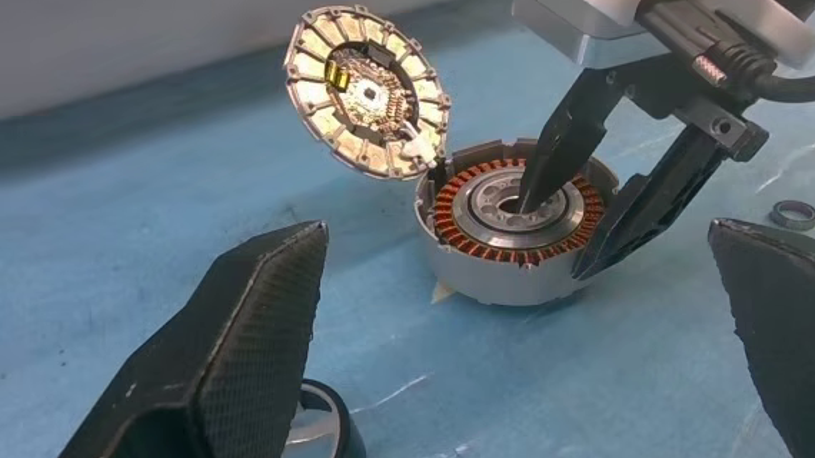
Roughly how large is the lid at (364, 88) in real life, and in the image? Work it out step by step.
Actual size ≈ 8.8 cm
Edge pixels: (317, 8), (415, 175)
Size in the image = √((415 − 317)² + (175 − 8)²) = 194 px
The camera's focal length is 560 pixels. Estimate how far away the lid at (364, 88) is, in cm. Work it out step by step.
Distance = focal length × actual size / size in the image = 560 × 8.8 / 194 = 25.4 cm
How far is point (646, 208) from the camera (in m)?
0.21
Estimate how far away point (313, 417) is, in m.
0.20
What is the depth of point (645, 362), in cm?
21.7
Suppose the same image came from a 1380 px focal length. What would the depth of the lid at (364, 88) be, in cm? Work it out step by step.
Distance = focal length × actual size / size in the image = 1380 × 8.8 / 194 = 62.6 cm
